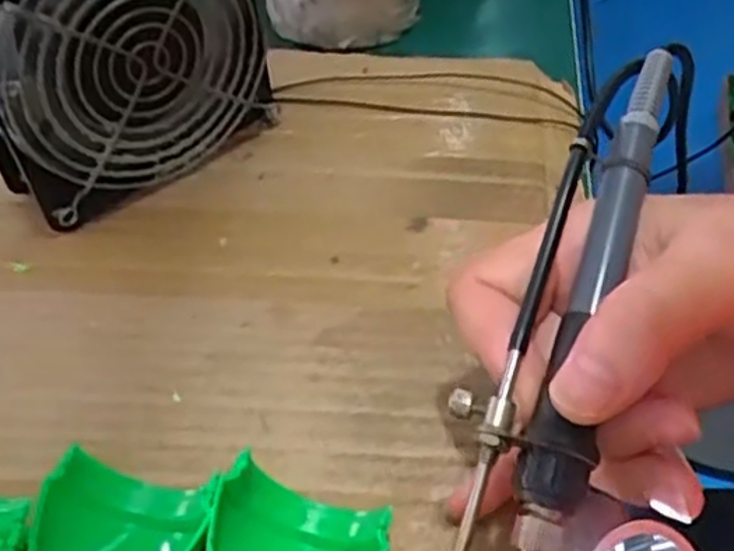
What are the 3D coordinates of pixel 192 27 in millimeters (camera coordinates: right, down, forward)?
(-73, -104, 361)

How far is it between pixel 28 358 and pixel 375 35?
0.247 meters

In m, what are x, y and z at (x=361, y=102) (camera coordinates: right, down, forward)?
(-0.003, -0.086, 0.426)

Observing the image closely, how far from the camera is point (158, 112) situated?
0.372m

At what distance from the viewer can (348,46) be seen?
46.2 centimetres

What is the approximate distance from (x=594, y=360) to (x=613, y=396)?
10mm

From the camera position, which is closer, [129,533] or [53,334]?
[129,533]

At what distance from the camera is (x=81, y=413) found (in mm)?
318

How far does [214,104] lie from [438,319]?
14.4cm

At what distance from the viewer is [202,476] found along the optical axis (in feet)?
0.974

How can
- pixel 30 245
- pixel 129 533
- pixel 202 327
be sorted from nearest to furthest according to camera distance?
pixel 129 533
pixel 202 327
pixel 30 245

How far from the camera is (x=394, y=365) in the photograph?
0.324 meters

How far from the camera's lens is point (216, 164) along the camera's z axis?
40.2 cm

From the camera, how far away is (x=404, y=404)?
1.022 ft

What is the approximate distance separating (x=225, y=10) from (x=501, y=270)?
7.21 inches

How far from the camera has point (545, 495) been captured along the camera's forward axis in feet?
0.718

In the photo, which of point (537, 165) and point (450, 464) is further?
point (537, 165)

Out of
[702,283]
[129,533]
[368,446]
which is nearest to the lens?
[702,283]

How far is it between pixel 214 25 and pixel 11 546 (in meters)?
0.218

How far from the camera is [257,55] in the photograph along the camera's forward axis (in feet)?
1.264

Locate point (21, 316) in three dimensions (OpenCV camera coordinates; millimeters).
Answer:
(-136, 16, 349)

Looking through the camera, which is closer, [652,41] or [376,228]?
[376,228]

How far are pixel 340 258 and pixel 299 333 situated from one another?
4.1 centimetres
